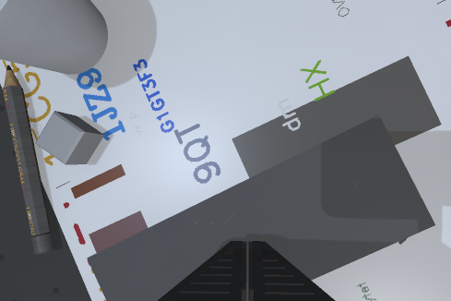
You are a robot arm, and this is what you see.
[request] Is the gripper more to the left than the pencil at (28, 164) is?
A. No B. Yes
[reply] A. No
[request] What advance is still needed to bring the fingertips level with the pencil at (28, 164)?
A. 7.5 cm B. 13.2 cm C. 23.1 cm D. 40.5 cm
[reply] A. 7.5 cm
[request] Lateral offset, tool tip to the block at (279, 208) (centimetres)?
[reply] 1.3 cm to the right
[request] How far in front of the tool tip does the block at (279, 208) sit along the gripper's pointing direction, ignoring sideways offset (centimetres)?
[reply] 1.5 cm
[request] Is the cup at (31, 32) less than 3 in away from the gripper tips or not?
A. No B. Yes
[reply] A. No
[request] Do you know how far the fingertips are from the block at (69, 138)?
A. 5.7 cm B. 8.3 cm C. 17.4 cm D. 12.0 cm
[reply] D. 12.0 cm
